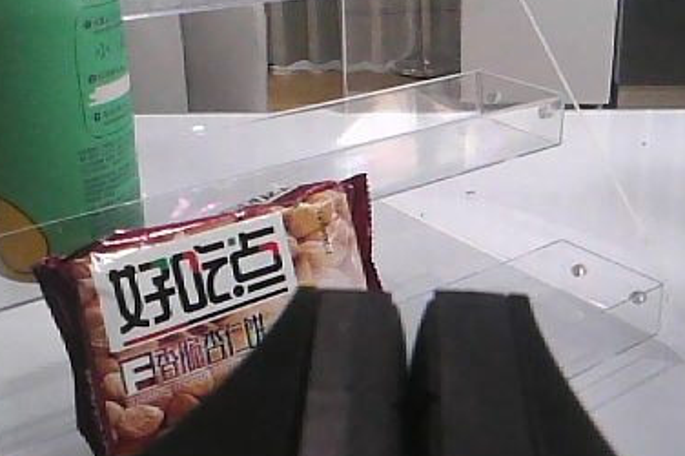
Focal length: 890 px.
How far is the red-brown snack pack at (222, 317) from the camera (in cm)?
36.6
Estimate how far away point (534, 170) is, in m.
0.772
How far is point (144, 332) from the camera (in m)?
0.337
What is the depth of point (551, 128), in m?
0.532
